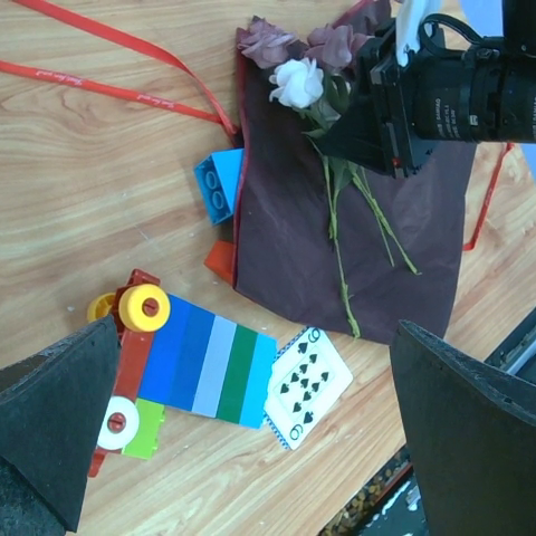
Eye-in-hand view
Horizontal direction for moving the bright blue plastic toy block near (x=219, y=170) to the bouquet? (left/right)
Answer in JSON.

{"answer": "right"}

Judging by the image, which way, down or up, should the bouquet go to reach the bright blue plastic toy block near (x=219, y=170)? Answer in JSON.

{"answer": "down"}

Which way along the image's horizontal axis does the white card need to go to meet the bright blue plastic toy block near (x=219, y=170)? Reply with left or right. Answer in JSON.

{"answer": "left"}

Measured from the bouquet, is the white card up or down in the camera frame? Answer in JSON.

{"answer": "down"}

